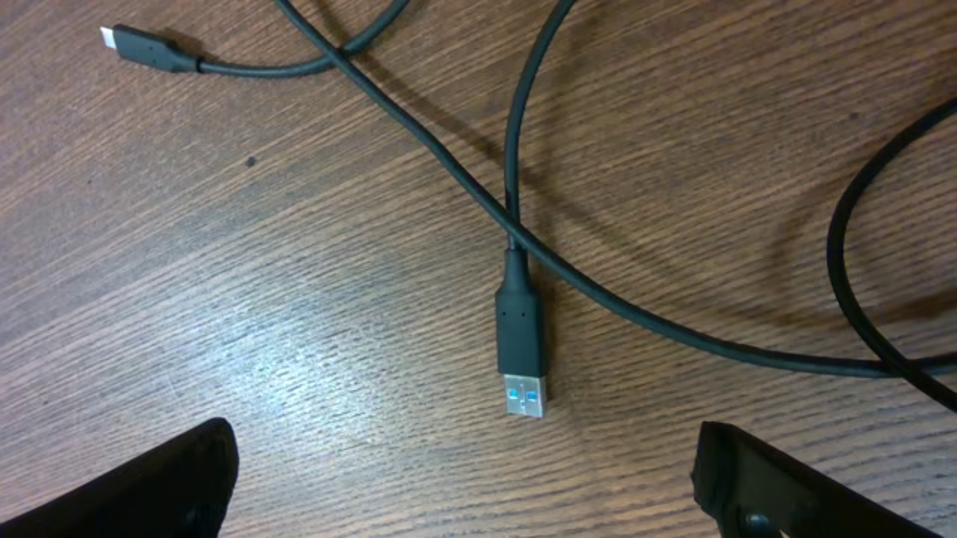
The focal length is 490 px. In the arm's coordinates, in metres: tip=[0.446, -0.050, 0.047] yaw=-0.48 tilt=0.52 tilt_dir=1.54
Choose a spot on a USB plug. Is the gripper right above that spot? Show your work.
USB plug: at (519, 322)
Going straight down, the gripper lands at: (515, 391)
Gap right in the picture ~ 0.002 m
Gap up in the picture ~ 0.020 m
Picture right, in the arm's axes = (cos(yaw), sin(yaw)) = (cos(-0.48), sin(-0.48)) = (0.887, -0.462)
Picture up, in the arm's axes = (-sin(yaw), cos(yaw)) = (0.462, 0.887)
Move = gap right * picture right + gap up * picture up = 0.002 * (0.887, -0.462) + 0.020 * (0.462, 0.887) = (0.011, 0.017) m
New position = tip + move = (0.446, -0.050) + (0.011, 0.017) = (0.457, -0.033) m
Length of the move = sqrt(0.011**2 + 0.017**2) = 0.02025 m
Lined up (within 0.02 m)? 0.02025 >= 0.02, so no
